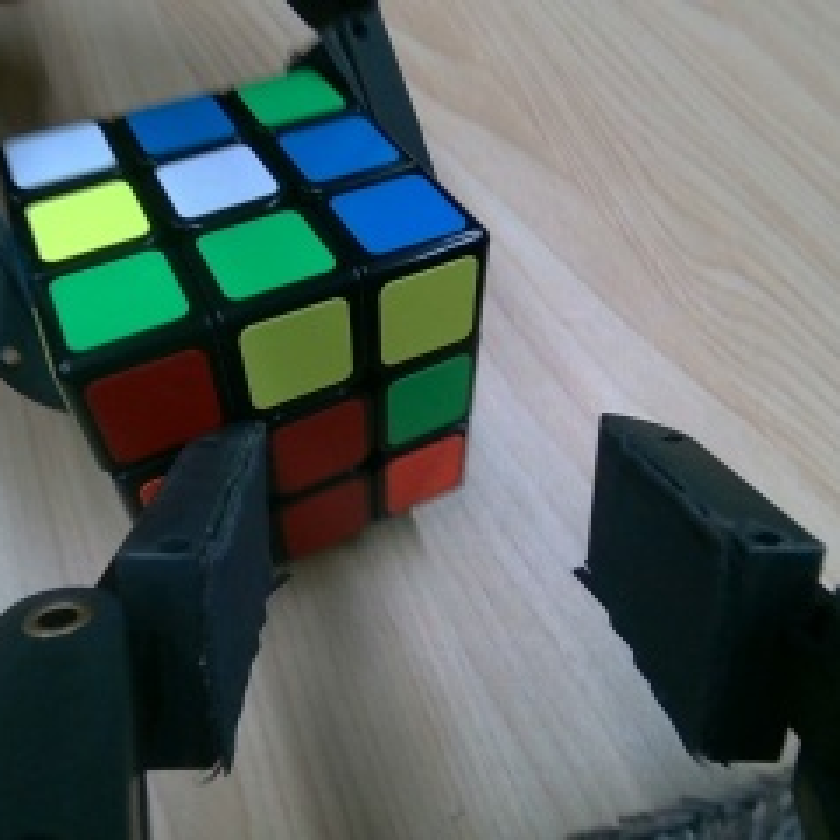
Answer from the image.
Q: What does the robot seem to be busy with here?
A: Handling a puzzle cube
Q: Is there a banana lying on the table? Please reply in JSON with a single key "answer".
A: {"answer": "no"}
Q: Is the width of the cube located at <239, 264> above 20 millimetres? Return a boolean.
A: true
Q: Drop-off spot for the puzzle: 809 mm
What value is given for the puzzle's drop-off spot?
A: The drop-off spot is given as 809 mm.
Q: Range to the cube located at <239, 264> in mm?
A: about 82 millimetres
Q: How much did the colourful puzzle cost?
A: Can't tell from the photo
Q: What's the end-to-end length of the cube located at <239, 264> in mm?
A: about 73 millimetres
